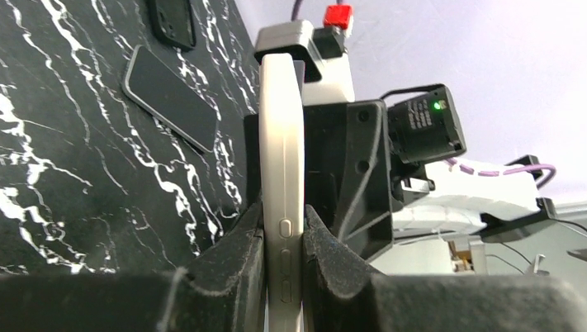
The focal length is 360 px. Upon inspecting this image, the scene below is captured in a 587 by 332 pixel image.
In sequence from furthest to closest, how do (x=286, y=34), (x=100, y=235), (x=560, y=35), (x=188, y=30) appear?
1. (x=560, y=35)
2. (x=188, y=30)
3. (x=100, y=235)
4. (x=286, y=34)

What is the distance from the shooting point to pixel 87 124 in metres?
0.32

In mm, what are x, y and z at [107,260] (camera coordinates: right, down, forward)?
(-164, 83, 310)

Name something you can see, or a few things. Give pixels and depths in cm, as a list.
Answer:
- red plug (339,16): 24.9 cm
- green light (437,104): 29.6 cm

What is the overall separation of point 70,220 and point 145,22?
0.831 feet

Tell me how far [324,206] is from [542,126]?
62.2 cm

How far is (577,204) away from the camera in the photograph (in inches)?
27.48

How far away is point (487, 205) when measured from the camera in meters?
0.45

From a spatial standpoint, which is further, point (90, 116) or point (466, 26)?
point (466, 26)

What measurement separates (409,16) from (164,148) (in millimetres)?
485

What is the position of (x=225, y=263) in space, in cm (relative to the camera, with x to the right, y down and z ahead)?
(-1.6, 2.3, 8.4)

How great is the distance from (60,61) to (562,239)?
3.111 feet

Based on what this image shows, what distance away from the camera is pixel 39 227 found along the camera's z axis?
26.3 centimetres

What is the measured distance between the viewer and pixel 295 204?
10.1 centimetres

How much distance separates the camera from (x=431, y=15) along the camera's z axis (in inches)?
24.56

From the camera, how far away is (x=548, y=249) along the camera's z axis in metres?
0.80

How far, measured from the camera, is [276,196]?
10.0 centimetres

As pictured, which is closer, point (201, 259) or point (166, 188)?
point (201, 259)
